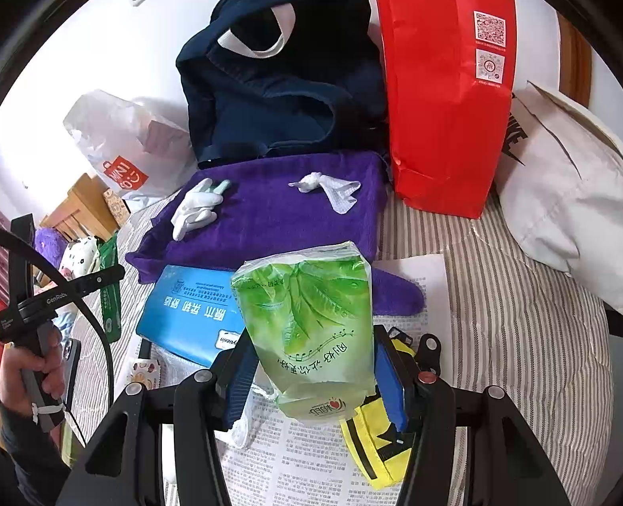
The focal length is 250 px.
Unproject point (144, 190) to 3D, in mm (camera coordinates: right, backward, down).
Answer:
(-364, -433, -142)

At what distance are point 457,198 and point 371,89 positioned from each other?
7.77 inches

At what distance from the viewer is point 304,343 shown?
0.312ft

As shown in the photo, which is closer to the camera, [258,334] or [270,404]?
[258,334]

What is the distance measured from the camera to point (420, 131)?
19.4cm

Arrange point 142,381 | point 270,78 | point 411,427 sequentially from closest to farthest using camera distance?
point 411,427 < point 142,381 < point 270,78

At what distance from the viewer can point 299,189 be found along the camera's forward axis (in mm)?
321

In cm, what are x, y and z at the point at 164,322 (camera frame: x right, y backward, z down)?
(-13.6, -19.0, 6.2)

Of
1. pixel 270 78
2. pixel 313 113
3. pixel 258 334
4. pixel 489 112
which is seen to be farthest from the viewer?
pixel 313 113

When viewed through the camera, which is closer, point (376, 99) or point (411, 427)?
point (411, 427)

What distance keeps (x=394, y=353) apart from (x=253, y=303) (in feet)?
0.197

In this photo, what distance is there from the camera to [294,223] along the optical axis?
0.302 m

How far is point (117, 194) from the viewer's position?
1.509 feet

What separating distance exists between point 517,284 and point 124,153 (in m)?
0.632

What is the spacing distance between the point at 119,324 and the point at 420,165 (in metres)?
0.366

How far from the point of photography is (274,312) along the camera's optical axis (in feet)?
0.314

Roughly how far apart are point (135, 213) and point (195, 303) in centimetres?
47.1

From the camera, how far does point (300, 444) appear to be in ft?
0.500

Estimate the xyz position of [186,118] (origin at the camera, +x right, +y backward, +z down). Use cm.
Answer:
(-29.9, -46.9, -32.7)

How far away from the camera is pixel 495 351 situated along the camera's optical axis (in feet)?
0.515

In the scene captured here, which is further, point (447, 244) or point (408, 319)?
point (447, 244)

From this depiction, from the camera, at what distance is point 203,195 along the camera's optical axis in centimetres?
33.9

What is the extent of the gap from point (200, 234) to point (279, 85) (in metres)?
0.250
